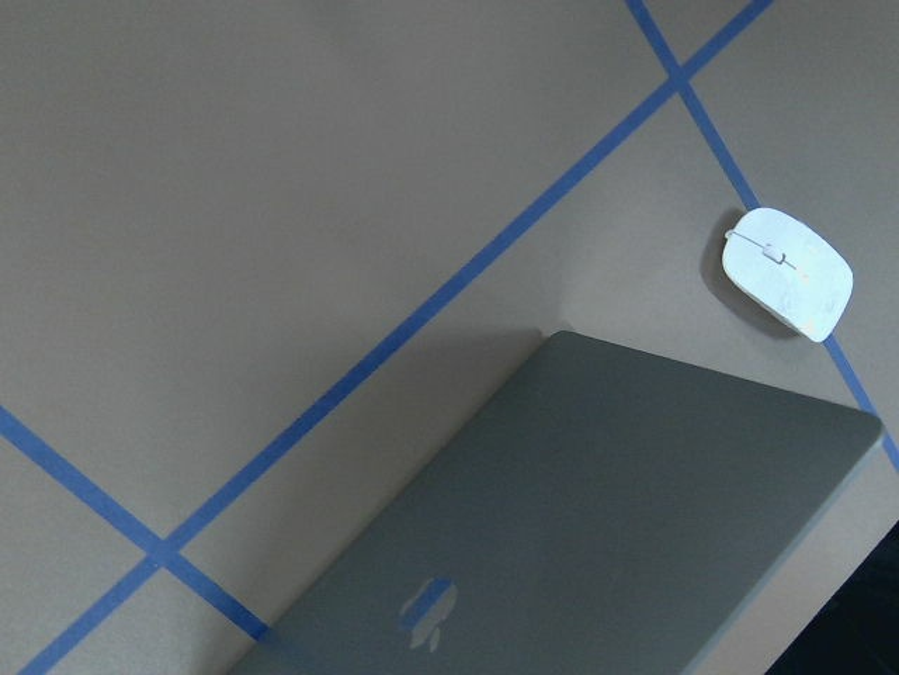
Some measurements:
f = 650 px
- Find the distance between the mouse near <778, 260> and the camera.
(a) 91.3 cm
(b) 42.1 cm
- (b) 42.1 cm
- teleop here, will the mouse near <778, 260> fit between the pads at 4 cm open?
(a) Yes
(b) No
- (b) No
